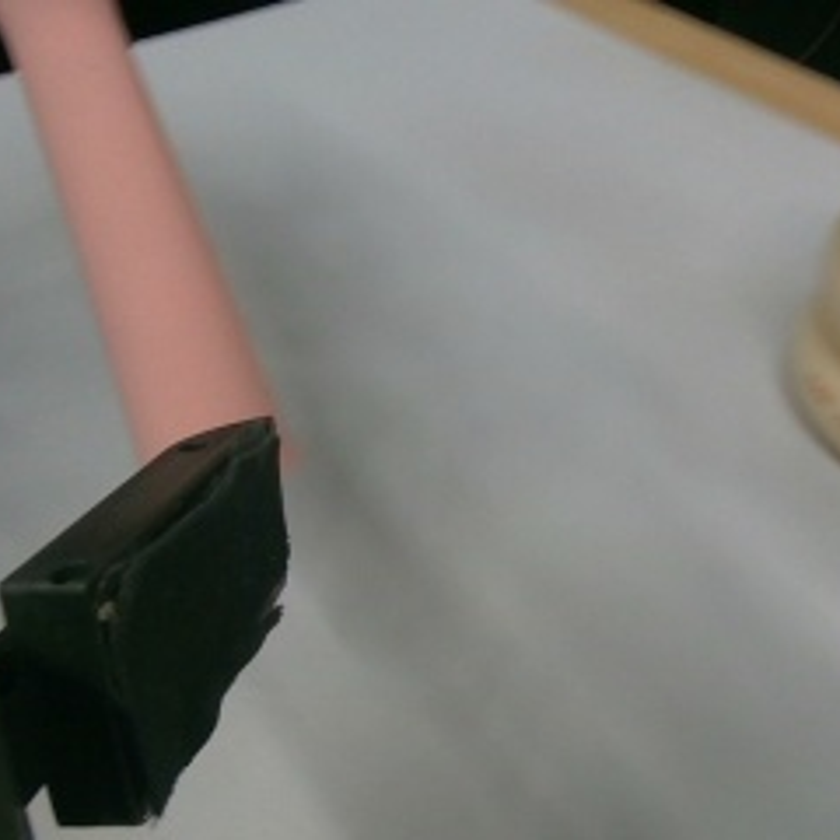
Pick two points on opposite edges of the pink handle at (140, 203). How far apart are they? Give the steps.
Physical size ≈ 2.3 cm
Endpoints: (72, 227), (184, 188)
Apparent size = √((184 - 72)² + (227 - 188)²) = 119 px
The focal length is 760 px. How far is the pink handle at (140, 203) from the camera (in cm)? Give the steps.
Depth = focal length × physical size / apparent size = 760 × 2.3 / 119 = 14.7 cm
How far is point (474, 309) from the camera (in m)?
0.29
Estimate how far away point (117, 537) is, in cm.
6.6
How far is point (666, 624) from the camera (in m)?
0.21
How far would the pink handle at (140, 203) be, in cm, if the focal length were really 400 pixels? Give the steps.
Depth = focal length × physical size / apparent size = 400 × 2.3 / 119 = 7.7 cm
